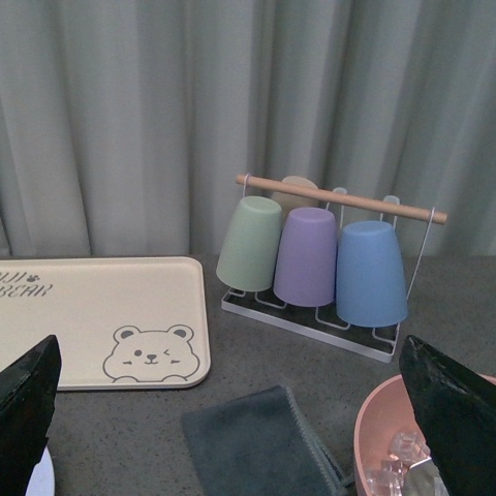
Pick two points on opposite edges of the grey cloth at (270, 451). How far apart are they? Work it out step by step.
Physical size ~ 12.1 cm
Opposite edges: (197, 474), (317, 438)
Size in the image = sqrt((317 - 197)**2 + (474 - 438)**2) = 125 px
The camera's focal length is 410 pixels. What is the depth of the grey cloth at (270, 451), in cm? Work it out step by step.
Depth = focal length * physical size / size in the image = 410 * 12.1 / 125 = 39.7 cm
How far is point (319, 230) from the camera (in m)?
0.469
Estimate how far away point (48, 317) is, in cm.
57.6
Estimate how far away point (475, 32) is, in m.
0.564
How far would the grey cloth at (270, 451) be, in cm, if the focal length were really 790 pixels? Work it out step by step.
Depth = focal length * physical size / size in the image = 790 * 12.1 / 125 = 76.5 cm
